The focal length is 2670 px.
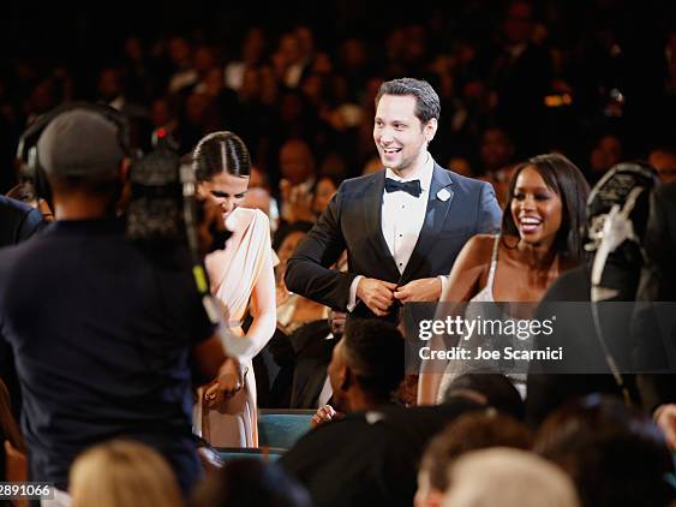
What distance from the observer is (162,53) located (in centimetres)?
2344

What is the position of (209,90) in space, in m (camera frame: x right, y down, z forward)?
(-1.05, -1.32, 21.70)

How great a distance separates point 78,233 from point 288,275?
164 inches

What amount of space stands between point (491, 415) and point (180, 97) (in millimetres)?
15436

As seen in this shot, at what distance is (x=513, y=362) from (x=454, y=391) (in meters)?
1.34

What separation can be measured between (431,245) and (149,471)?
4.86m

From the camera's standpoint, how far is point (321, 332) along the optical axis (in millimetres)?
12898

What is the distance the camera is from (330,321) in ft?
40.1

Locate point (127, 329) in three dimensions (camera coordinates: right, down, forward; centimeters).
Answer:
(-51, 18, 645)

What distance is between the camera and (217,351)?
6.67m

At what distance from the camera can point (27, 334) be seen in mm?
6539

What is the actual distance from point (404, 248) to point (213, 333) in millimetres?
3903

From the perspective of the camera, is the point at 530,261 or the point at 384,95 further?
the point at 384,95

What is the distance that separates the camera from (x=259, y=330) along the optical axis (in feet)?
33.3

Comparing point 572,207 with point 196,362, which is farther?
point 572,207

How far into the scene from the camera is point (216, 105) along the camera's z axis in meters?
20.7

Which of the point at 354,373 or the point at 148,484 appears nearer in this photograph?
the point at 148,484

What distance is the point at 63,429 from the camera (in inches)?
256

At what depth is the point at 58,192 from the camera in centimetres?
668

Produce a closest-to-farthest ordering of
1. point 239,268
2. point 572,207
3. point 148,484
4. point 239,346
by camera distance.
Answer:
point 148,484 → point 239,346 → point 572,207 → point 239,268

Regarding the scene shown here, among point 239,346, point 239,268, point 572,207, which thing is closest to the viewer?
point 239,346

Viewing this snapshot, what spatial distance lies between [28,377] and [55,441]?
0.62 ft

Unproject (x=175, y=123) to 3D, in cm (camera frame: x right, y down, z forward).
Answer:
(-127, -102, 2095)
